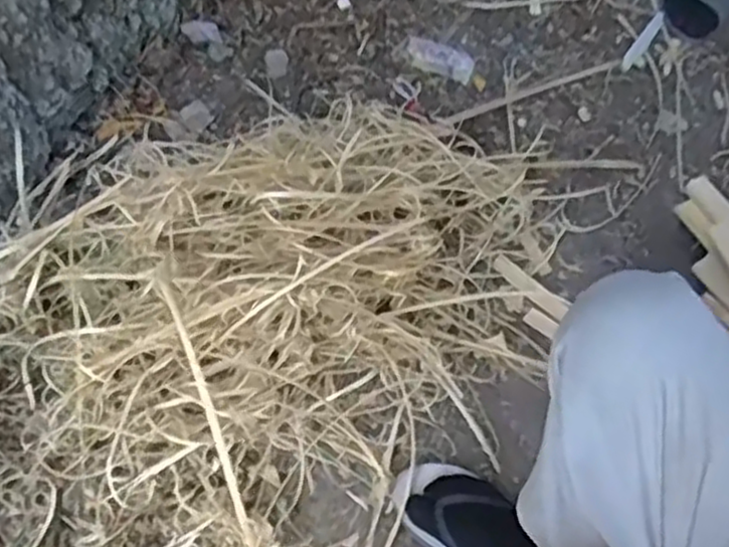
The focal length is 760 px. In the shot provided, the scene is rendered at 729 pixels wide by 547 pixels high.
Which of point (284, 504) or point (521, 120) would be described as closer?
point (284, 504)

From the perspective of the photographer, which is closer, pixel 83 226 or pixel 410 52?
pixel 83 226

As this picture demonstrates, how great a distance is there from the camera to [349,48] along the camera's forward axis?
1.201m

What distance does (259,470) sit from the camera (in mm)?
854

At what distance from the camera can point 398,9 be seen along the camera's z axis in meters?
1.255

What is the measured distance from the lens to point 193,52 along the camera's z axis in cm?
115.1

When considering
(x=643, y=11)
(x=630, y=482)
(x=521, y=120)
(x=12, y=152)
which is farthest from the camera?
(x=643, y=11)

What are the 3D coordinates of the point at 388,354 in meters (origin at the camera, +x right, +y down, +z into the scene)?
(0.029, 0.095, 0.890)

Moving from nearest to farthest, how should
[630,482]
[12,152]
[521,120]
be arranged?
[630,482], [12,152], [521,120]

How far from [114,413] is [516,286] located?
0.541 meters

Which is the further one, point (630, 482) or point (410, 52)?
point (410, 52)

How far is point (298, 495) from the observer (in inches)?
34.80

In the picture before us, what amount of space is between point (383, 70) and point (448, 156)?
264 mm

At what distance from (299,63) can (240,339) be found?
0.532m

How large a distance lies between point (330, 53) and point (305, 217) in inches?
16.06

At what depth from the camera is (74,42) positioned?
3.347 ft

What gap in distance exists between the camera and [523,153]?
106.2cm

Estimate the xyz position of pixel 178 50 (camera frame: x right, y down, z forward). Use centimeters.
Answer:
(-28.0, -33.6, 114.7)

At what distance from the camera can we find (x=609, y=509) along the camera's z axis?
488 millimetres

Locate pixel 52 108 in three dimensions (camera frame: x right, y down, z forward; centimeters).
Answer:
(-41.4, -22.0, 101.5)

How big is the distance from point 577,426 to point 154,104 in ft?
2.708

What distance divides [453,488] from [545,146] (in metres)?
0.504

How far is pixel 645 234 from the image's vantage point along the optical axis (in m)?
1.054
